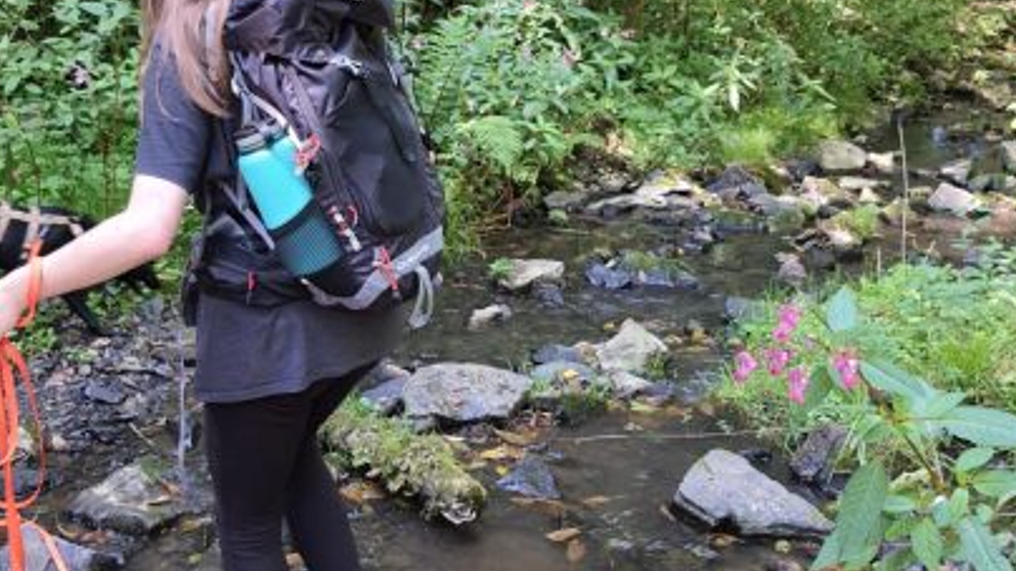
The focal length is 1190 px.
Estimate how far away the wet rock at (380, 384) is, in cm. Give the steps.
Endpoints: (396, 363), (372, 409)
Physical size ≈ 21.3 cm
Apparent size = sqrt((396 - 372)^2 + (409 - 363)^2) = 52 px
Depth = focal length * physical size / apparent size = 1190 * 21.3 / 52 = 487.4 cm
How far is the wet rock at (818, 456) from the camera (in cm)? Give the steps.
Endpoints: (823, 423), (823, 490)
Physical size ≈ 24.2 cm
Apparent size = 490 - 423 = 67 px
Depth = focal length * physical size / apparent size = 1190 * 24.2 / 67 = 429.8 cm
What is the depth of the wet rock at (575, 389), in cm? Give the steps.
Endpoints: (529, 392), (611, 392)
Physical size ≈ 33.4 cm
Apparent size = 611 - 529 = 82 px
Depth = focal length * physical size / apparent size = 1190 * 33.4 / 82 = 484.7 cm
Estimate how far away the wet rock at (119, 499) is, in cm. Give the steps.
Endpoints: (83, 525), (177, 479)
Physical size ≈ 34.4 cm
Apparent size = sqrt((177 - 83)^2 + (525 - 479)^2) = 105 px
Depth = focal length * physical size / apparent size = 1190 * 34.4 / 105 = 389.9 cm
